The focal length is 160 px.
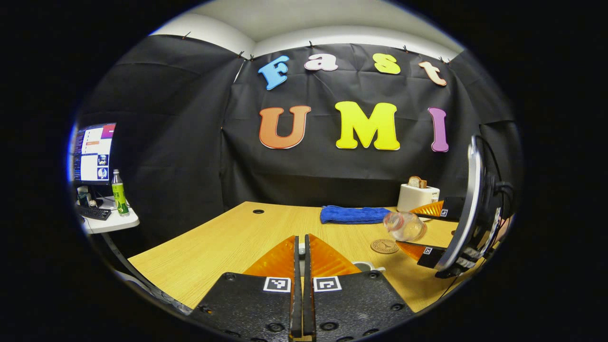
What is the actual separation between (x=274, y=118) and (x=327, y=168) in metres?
0.456

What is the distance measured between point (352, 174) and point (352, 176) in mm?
16

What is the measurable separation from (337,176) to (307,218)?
282 millimetres

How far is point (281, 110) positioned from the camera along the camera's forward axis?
0.823 metres

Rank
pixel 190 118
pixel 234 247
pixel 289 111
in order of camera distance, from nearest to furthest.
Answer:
pixel 234 247 → pixel 190 118 → pixel 289 111

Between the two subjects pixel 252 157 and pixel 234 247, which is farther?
pixel 252 157

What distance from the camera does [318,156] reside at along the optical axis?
2.546 ft

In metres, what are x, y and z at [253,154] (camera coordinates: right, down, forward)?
(-0.280, -0.136, 0.831)

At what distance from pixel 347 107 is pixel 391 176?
48.2 centimetres

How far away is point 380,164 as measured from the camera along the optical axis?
0.703 metres

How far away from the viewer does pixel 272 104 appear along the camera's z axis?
839 millimetres

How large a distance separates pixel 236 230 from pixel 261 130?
642mm

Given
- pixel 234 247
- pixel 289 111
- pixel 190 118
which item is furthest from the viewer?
pixel 289 111

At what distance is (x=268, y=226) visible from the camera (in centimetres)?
51.2

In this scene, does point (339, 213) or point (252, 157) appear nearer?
point (339, 213)

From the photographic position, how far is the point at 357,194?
740 mm

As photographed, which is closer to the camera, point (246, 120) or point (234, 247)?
point (234, 247)

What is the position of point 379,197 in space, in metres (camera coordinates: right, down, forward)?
(0.404, 0.134, 0.723)

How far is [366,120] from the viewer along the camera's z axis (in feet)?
2.339

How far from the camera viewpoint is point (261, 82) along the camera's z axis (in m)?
0.852

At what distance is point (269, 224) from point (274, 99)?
814mm

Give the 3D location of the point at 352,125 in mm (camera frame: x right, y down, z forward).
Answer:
(262, -300, 735)

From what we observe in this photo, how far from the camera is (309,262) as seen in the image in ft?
0.308
